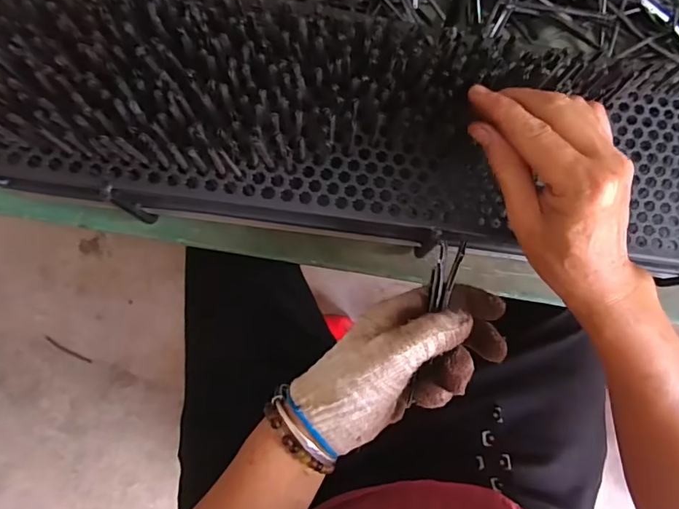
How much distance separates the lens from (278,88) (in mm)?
293

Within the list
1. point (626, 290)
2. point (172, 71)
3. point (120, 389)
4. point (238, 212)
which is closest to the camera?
point (626, 290)

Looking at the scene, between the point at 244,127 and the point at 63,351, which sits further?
the point at 63,351

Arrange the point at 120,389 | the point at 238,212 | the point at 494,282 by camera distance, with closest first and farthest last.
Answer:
the point at 238,212 → the point at 494,282 → the point at 120,389

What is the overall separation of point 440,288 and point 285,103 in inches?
5.98

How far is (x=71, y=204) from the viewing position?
0.396 m

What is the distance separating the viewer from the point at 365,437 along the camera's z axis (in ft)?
0.953

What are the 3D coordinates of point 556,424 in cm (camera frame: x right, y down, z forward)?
(20.0, 15.6, 40.7)

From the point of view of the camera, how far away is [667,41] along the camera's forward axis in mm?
399

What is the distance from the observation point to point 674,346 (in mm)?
254

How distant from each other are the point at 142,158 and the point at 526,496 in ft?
1.326

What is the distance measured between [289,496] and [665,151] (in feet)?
1.140

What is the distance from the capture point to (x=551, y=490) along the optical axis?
1.311ft

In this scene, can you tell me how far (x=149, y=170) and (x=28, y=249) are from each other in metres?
0.852

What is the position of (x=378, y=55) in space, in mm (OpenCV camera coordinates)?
(26, -122, 292)

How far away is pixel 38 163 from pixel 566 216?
0.317 meters

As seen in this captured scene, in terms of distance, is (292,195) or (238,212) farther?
(238,212)

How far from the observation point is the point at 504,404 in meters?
0.422

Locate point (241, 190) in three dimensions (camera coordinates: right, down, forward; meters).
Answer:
(-0.061, -0.041, 0.315)

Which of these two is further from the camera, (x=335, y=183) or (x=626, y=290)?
(x=335, y=183)

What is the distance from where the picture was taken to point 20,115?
11.60 inches

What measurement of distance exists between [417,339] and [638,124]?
0.227 metres

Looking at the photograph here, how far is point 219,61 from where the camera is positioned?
298 mm
